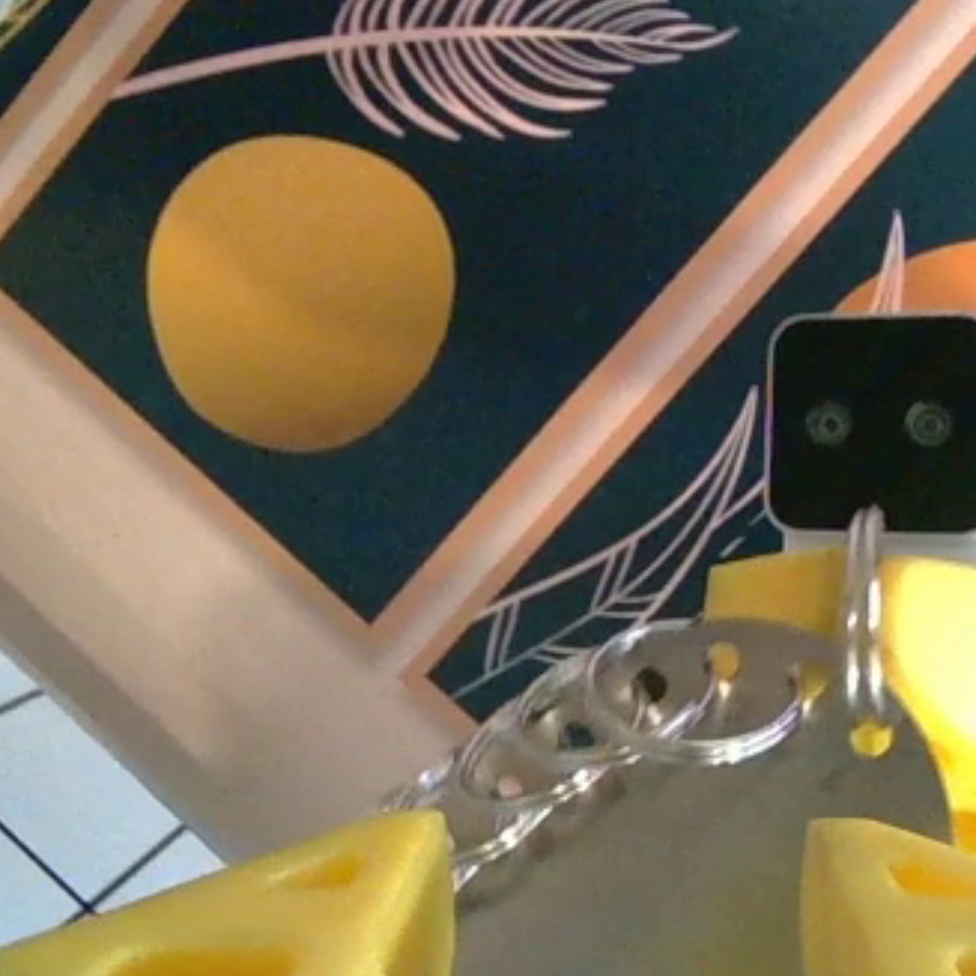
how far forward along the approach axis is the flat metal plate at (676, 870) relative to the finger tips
Moving straight along its axis, the tool tip reaches the level of the flat metal plate at (676, 870) after 0.5 in.

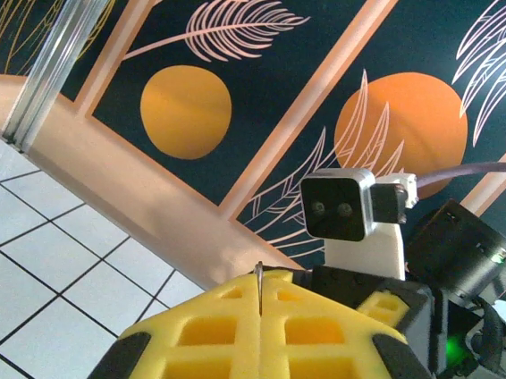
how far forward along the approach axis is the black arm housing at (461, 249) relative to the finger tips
Moving straight along its axis, the tool tip reaches the level of the black arm housing at (461, 249) after 4.8 in.

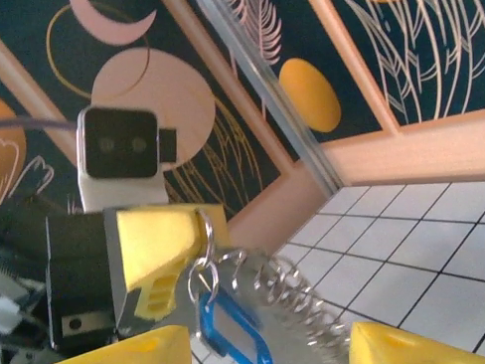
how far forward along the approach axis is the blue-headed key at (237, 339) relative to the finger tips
Moving straight along its axis, the tool tip reaches the level of the blue-headed key at (237, 339) after 1.5 in.

